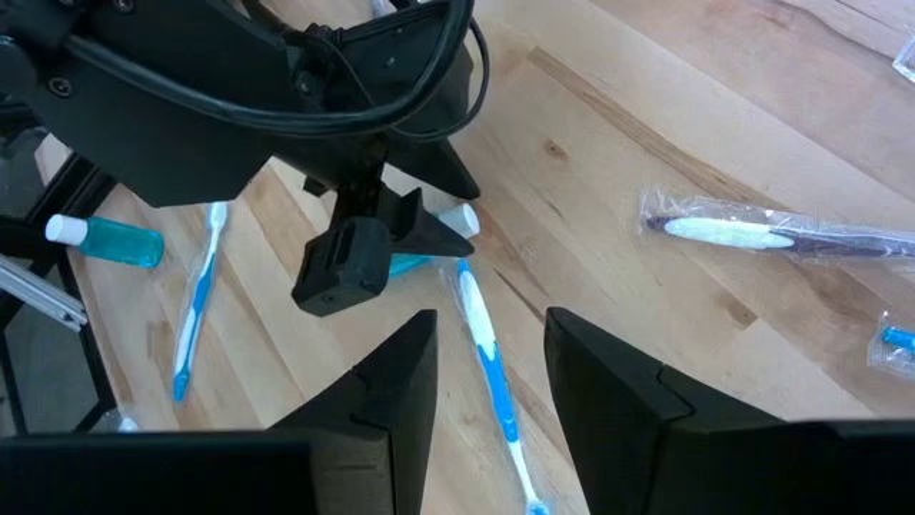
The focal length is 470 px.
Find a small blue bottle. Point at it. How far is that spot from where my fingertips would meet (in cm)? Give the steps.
Where the fingertips would meet: pixel (500, 334), depth ≈ 10.9 cm
Small blue bottle: pixel (109, 241), depth ≈ 42.2 cm
Forward = object depth - fingertip depth = 42.2 - 10.9 = 31.3 cm
Right of the fingertips ≈ -32.7 cm
Down from the fingertips ≈ -3.1 cm
Distance = √(forward² + right² + down²) = √(31.3² + (-32.7)² + (-3.1)²) = 45.4 cm
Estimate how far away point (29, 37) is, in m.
0.114
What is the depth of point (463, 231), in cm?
31.1
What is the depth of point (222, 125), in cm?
14.3
